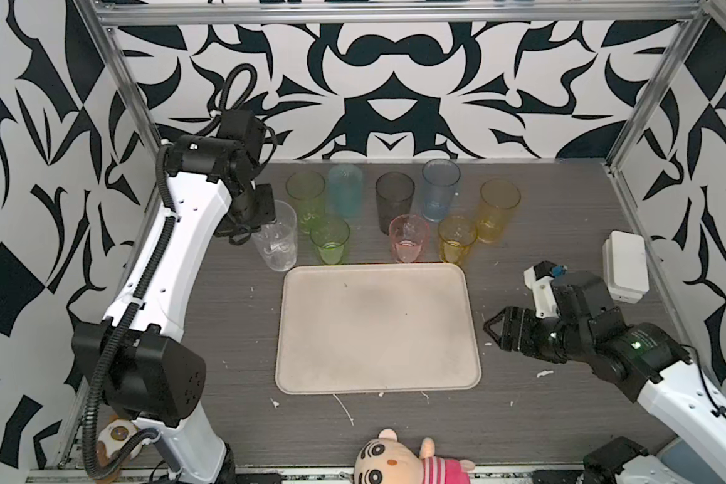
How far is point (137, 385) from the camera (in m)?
0.474
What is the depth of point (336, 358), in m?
0.906
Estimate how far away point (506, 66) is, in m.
1.091
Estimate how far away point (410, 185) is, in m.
1.017
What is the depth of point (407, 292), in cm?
100.4
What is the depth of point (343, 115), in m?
1.183
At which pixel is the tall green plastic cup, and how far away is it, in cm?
(306, 189), 100.1 cm
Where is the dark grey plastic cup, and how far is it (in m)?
(394, 190), 1.015 m
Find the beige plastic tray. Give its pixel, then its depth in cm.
(375, 327), 94.1 cm
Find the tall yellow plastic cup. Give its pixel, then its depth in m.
(498, 198), 0.989 m
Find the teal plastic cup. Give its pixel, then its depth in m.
(345, 180), 1.105 m
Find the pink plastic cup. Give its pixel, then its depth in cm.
(409, 236), 106.3 cm
